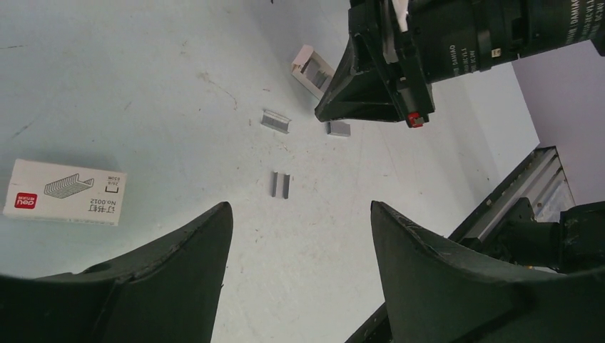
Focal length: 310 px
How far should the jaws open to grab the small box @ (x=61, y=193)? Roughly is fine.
~3 centimeters

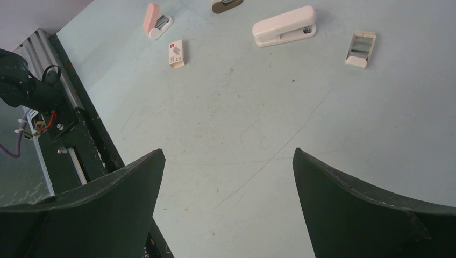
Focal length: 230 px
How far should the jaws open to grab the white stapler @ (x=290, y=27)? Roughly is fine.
~5 centimeters

